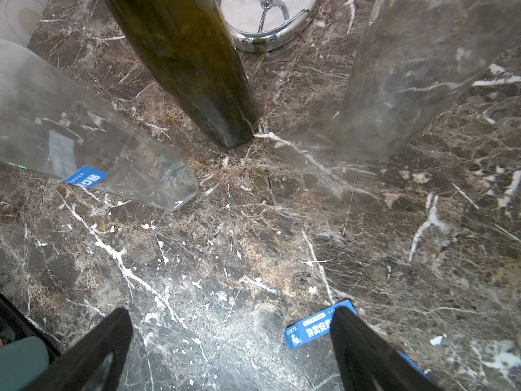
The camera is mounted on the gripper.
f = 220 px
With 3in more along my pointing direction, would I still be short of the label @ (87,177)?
Yes.
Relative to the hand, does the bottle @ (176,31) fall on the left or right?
Left.
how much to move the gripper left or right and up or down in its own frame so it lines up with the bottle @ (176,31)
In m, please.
Left by 0.037m, up by 0.113m.
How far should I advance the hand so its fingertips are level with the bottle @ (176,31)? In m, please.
0.110m.
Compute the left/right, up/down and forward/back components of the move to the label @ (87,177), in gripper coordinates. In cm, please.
Left by 11.5cm, up by 2.2cm, forward by 9.7cm.
